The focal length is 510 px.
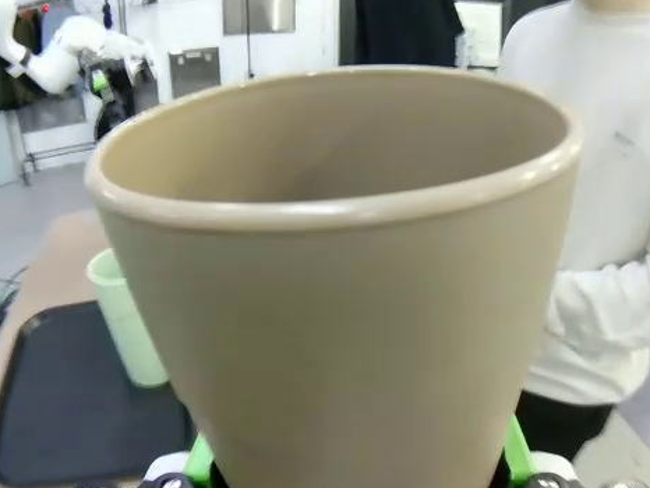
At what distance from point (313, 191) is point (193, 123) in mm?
34

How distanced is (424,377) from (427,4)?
7.571ft

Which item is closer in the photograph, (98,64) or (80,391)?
(80,391)

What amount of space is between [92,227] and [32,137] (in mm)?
3662

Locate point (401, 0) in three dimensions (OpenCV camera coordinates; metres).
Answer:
(0.328, -1.099, 2.063)

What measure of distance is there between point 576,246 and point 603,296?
3.23 inches

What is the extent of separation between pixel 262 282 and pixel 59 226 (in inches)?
43.15

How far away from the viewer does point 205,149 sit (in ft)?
0.340

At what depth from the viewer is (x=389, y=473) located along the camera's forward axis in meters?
0.074

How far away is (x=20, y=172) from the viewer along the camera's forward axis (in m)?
3.831

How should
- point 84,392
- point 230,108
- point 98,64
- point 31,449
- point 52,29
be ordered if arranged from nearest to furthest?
1. point 230,108
2. point 31,449
3. point 84,392
4. point 98,64
5. point 52,29

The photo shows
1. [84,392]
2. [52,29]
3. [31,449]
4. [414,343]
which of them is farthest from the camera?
[52,29]

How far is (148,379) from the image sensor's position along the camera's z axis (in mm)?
566

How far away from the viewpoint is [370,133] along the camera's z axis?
0.372ft

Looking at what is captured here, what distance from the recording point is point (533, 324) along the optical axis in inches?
2.78

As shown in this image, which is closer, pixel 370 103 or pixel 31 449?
pixel 370 103

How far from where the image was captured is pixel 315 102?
0.112 meters

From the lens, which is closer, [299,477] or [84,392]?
[299,477]

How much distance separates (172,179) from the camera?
0.320 feet

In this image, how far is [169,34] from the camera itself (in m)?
3.744

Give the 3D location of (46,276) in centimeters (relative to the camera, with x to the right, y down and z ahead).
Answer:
(-50.0, 5.3, 80.6)

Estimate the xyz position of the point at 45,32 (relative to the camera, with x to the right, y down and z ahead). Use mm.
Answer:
(-2237, -1700, 3332)

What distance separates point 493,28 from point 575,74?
109.19 inches
